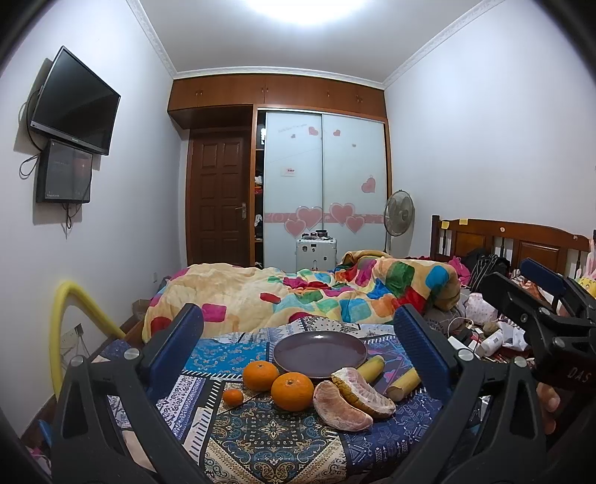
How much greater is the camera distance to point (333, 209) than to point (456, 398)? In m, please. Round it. 2.3 meters
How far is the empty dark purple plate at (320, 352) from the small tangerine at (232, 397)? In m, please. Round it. 0.2 meters
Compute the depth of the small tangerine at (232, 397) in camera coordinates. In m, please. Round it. 0.3 meters
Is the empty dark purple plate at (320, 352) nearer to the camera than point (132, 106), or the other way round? The empty dark purple plate at (320, 352)
